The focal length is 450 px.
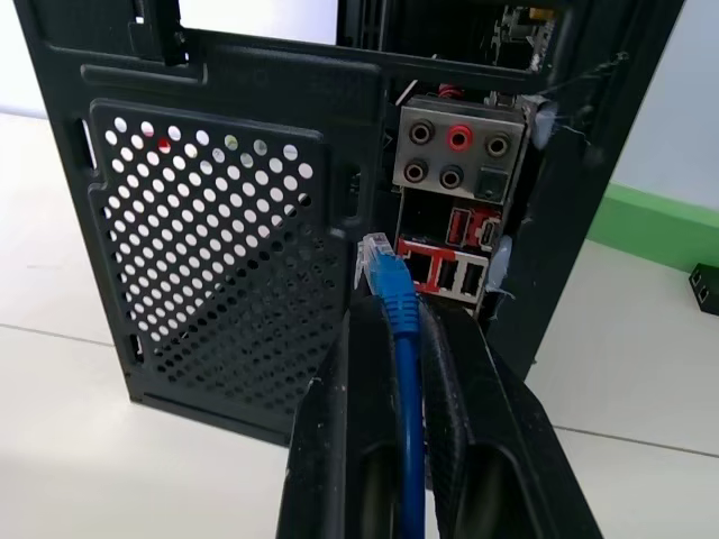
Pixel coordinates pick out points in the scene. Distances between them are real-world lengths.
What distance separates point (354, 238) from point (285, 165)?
34mm

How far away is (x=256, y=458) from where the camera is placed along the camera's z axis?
0.225 metres

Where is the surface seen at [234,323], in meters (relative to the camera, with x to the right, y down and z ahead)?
(-0.053, 0.024, 0.195)

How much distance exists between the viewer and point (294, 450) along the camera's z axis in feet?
0.199

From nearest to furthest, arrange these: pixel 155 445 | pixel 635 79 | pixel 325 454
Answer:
pixel 325 454 → pixel 635 79 → pixel 155 445

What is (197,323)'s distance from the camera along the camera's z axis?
0.200 meters

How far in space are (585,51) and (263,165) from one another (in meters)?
0.098

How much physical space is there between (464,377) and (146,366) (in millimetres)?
205

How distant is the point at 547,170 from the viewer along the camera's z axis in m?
0.128

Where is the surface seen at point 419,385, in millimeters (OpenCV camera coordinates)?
(12, 21, 79)

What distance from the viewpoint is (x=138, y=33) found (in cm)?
13.4

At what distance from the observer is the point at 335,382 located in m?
0.068

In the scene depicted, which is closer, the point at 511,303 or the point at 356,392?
the point at 356,392

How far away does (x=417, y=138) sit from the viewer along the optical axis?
133 millimetres

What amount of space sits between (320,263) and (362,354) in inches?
3.77

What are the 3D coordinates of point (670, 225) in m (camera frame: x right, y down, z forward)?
(0.288, -0.041, 0.399)

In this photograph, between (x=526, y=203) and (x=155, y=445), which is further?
(x=155, y=445)

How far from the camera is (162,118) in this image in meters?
0.148

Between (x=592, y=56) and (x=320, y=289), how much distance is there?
11.3 centimetres

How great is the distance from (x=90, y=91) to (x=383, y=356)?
0.145 metres

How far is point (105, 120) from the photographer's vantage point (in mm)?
154

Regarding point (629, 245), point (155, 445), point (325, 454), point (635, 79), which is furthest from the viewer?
point (629, 245)

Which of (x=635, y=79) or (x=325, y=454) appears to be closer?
(x=325, y=454)
